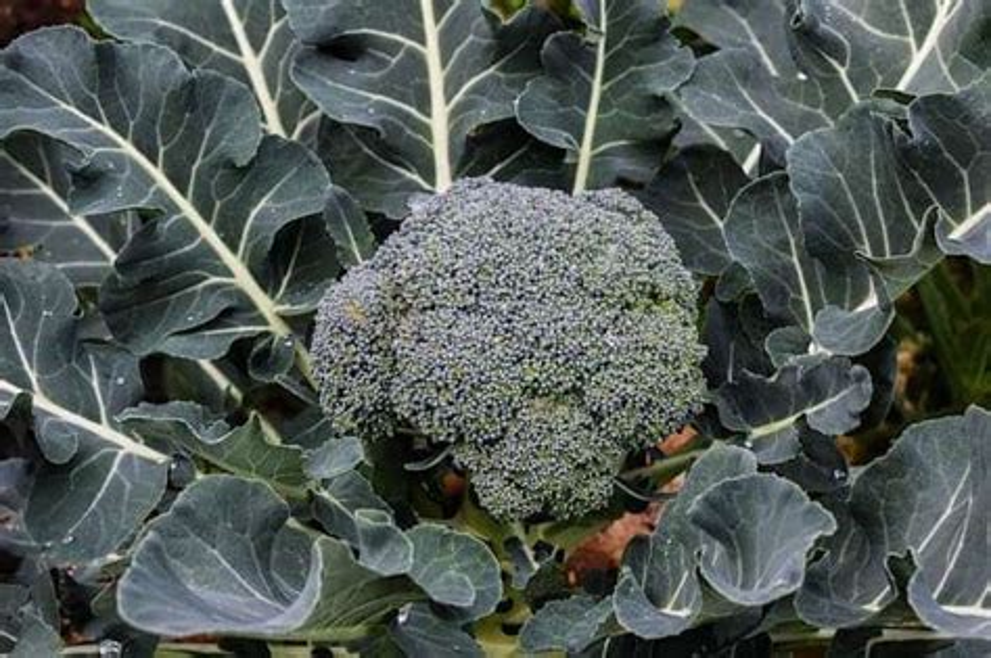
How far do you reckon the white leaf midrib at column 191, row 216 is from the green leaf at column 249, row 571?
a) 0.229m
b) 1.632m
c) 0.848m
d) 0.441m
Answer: a
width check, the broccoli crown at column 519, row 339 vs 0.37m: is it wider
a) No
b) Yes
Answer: a
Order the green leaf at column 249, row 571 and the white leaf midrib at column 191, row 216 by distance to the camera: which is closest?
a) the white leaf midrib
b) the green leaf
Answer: b
